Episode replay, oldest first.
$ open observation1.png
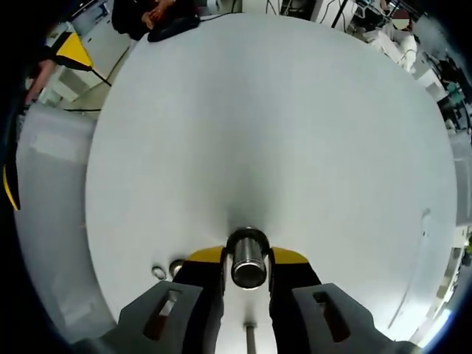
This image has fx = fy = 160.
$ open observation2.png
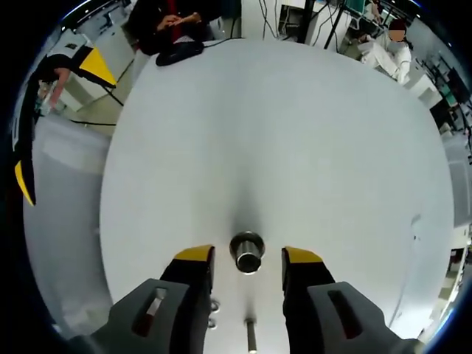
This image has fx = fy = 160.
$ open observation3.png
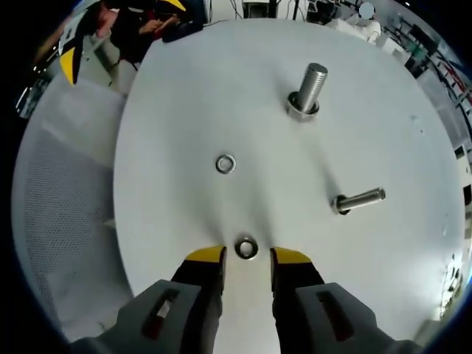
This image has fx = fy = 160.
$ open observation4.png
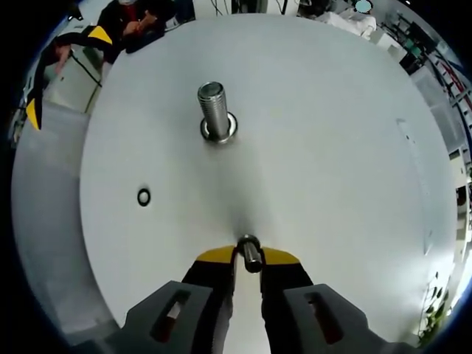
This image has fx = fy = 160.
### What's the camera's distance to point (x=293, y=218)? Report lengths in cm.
13.6 cm

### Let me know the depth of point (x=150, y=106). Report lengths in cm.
16.4 cm

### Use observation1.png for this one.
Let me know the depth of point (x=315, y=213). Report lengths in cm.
13.5 cm

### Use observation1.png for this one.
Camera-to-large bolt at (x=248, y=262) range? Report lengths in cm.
7.2 cm

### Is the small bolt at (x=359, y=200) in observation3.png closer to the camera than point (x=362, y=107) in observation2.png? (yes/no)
yes

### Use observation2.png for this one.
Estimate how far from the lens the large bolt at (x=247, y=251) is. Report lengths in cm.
10.2 cm

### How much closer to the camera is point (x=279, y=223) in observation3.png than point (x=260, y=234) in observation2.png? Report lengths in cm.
3.7 cm

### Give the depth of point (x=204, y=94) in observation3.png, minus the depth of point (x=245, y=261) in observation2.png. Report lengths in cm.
7.3 cm

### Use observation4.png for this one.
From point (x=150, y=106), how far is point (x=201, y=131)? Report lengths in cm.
10.0 cm

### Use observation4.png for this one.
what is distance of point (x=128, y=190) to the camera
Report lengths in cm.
14.1 cm

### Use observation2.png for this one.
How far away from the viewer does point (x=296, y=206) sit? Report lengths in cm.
17.1 cm

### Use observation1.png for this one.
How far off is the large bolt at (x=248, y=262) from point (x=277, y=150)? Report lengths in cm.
10.4 cm

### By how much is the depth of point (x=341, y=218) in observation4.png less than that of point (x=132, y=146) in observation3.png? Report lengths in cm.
2.1 cm

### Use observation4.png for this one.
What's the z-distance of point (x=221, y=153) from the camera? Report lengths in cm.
14.9 cm

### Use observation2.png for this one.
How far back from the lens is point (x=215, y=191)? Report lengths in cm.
17.6 cm

